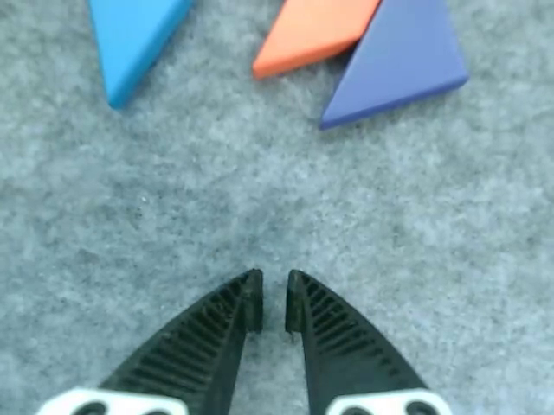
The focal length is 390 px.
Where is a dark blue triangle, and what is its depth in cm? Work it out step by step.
Position in the image: (399, 60)
Opposite edges: (371, 23), (396, 106)
Size in the image = √((396 − 371)² + (106 − 23)²) = 87 px
True size ≈ 2.6 cm
Distance from the camera = focal length × true size / size in the image = 390 × 2.6 / 87 = 11.7 cm
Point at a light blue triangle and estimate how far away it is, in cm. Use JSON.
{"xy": [131, 35], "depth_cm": 11.7}
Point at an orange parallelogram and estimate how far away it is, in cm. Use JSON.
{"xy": [317, 29], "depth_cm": 11.5}
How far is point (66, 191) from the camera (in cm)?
12.4
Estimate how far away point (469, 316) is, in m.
0.120
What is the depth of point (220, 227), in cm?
12.2
